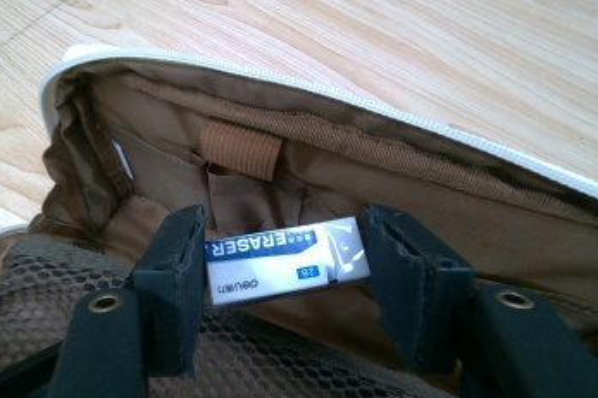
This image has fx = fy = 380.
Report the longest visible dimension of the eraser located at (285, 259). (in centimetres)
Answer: about 4 centimetres
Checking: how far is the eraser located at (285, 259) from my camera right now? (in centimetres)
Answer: about 9 centimetres
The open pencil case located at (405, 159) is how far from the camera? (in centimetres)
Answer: about 10 centimetres
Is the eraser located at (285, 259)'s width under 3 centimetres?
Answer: yes
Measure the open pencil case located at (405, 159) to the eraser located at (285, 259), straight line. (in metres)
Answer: about 0.04 metres
